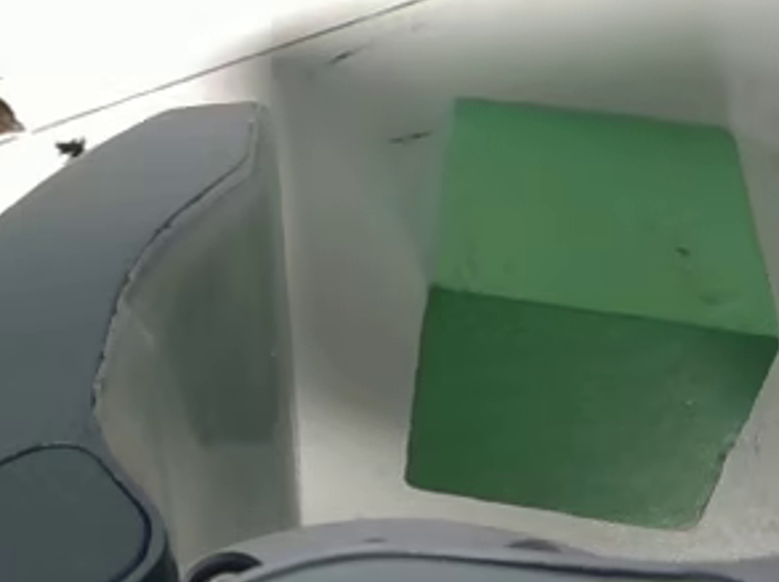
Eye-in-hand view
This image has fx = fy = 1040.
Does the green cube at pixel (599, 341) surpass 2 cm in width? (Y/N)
Y.
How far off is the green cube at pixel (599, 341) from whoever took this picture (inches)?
Somewhere near 4.4 in.
